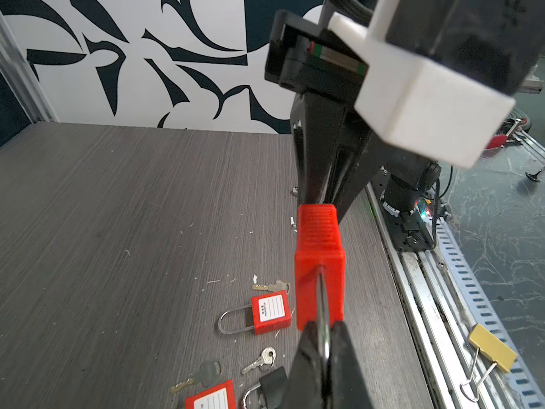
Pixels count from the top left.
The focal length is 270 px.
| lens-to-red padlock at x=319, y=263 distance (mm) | 104 |
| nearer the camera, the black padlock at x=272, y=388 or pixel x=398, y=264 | black padlock at x=272, y=388 |
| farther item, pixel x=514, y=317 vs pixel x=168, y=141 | pixel x=168, y=141 |
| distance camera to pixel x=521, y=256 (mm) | 404 |
